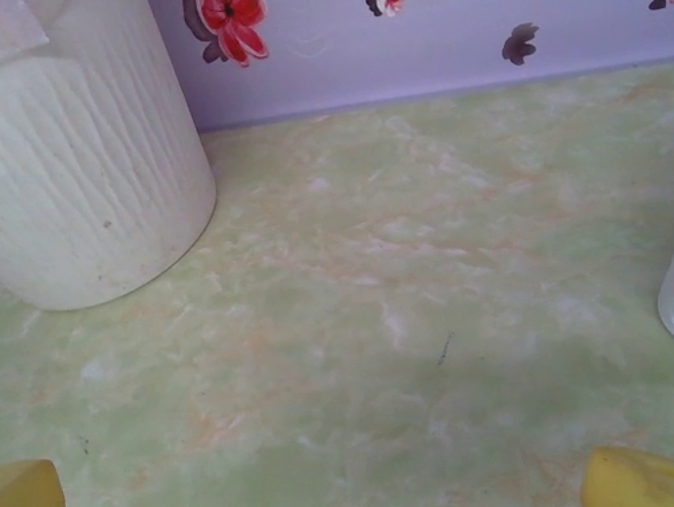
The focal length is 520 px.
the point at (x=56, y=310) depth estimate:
438 mm
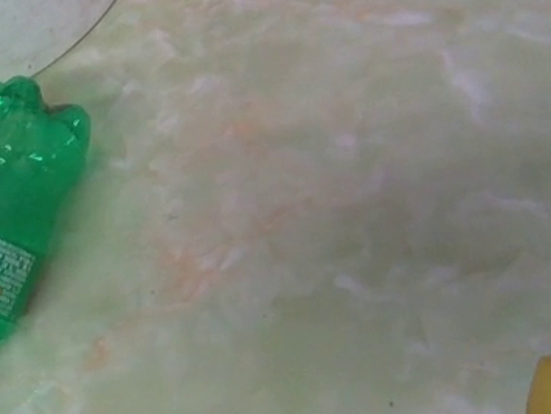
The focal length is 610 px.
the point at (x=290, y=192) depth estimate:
264 mm
